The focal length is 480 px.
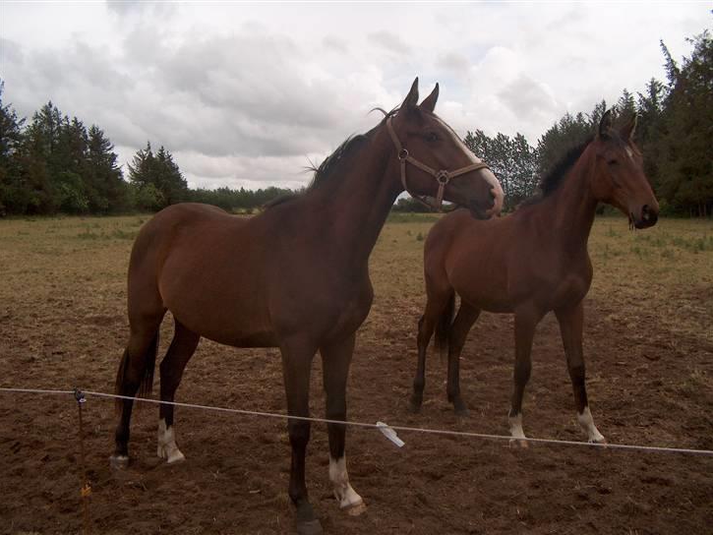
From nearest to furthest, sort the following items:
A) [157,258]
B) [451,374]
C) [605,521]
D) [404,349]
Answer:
1. [605,521]
2. [157,258]
3. [451,374]
4. [404,349]

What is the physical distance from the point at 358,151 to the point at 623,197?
2270 millimetres

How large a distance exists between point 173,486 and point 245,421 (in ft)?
3.68

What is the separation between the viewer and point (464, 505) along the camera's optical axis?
10.5ft

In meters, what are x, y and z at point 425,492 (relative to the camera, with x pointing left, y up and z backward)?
(-0.48, -1.56, -3.34)

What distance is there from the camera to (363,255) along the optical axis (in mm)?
3063

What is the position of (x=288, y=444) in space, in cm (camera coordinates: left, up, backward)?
(59, -152, -415)

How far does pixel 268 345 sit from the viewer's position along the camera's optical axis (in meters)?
3.29

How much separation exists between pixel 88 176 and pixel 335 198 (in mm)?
59048

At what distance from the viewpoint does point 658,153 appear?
3687cm

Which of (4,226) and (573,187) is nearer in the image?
(573,187)

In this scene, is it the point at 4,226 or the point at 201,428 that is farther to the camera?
the point at 4,226

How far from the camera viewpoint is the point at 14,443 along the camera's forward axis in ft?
13.3

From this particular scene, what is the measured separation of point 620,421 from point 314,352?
10.6 feet

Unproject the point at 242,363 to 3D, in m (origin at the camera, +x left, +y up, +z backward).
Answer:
(1.48, -1.24, -6.22)

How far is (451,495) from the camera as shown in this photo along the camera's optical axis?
130 inches

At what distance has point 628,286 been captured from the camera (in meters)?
10.3

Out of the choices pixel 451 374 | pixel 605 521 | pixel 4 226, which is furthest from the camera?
pixel 4 226

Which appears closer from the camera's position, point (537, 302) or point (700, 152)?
point (537, 302)

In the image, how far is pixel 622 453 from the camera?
152 inches

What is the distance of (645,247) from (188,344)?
55.0ft

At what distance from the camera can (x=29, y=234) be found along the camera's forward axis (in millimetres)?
24656

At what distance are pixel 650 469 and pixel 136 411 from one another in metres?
4.49
